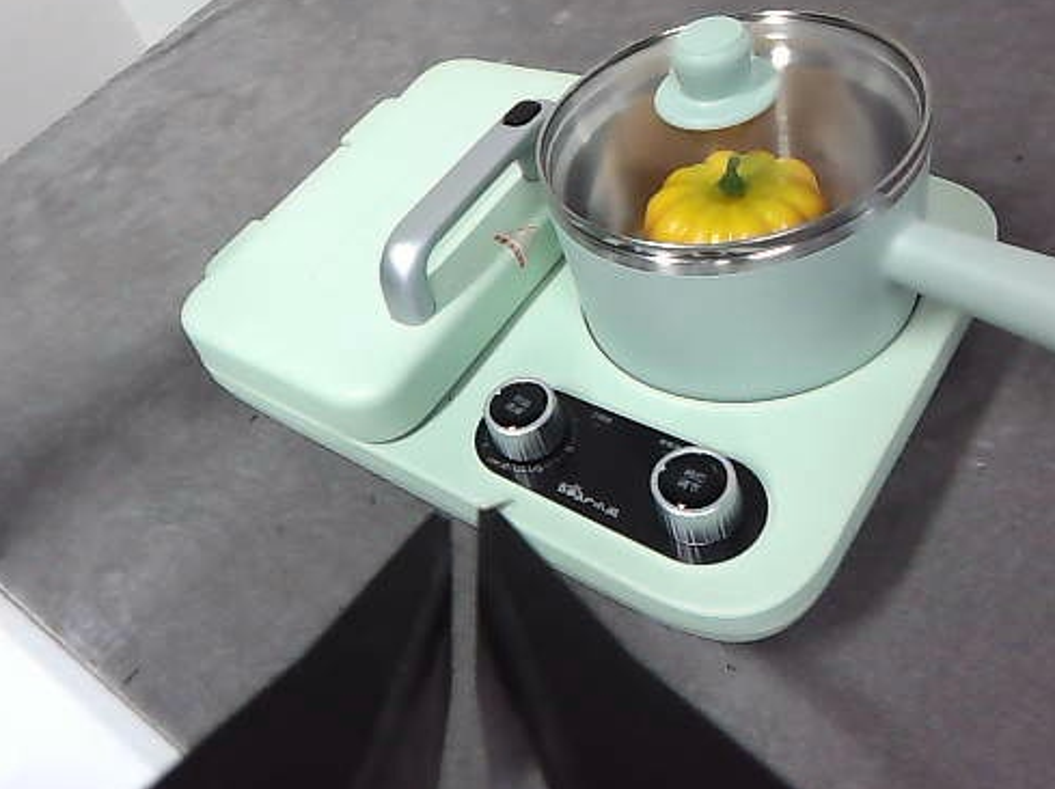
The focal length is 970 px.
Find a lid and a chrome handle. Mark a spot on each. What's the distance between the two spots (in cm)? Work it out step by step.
Lid: pixel (818, 89), depth ~ 42.5 cm
Chrome handle: pixel (410, 302), depth ~ 45.3 cm
Gap in the image plane ~ 20.2 cm
Depth gap = 45.3 - 42.5 = 2.8 cm
Distance = sqrt(gap in the image plane**2 + depth gap**2) = sqrt(20.2**2 + 2.8**2) = 20.4 cm
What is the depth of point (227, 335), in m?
0.501
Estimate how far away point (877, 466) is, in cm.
37.9
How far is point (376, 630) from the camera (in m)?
0.091
